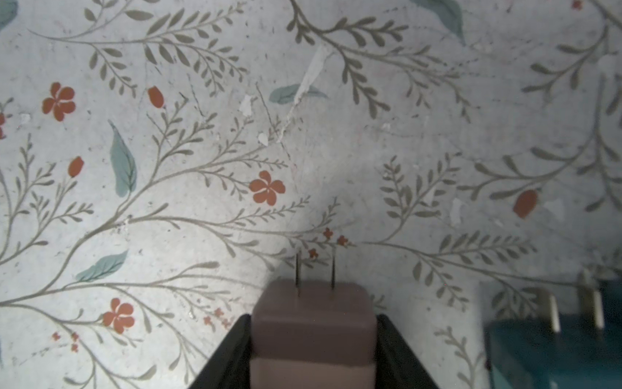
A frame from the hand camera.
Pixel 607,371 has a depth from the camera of 0.069 metres.
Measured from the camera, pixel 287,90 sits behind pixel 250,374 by 0.025 metres.
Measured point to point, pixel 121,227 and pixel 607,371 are 0.179 metres apart.
